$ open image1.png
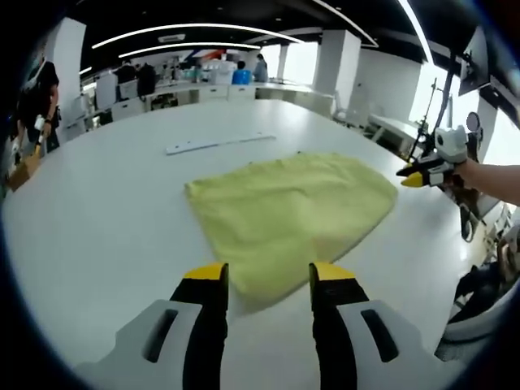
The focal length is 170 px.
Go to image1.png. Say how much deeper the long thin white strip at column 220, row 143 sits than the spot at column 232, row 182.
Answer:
12.3 cm
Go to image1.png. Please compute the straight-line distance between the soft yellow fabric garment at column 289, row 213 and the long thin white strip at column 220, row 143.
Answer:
26.0 cm
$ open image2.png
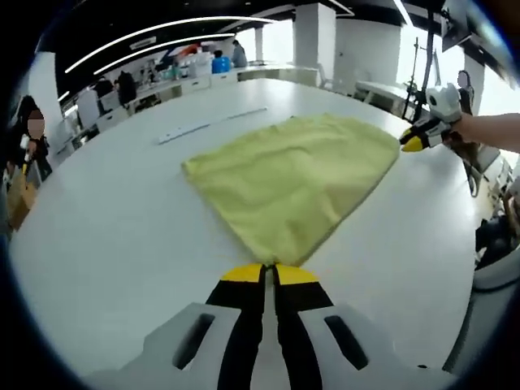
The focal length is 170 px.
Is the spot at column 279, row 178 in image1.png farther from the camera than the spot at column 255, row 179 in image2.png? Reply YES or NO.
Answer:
YES
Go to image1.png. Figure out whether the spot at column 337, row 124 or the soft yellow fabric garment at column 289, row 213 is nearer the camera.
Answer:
the soft yellow fabric garment at column 289, row 213
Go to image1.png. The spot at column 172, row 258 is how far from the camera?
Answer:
15.9 cm
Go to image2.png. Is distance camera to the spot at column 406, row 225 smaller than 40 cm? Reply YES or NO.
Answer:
YES
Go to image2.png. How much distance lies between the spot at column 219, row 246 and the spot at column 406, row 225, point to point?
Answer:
22.4 cm
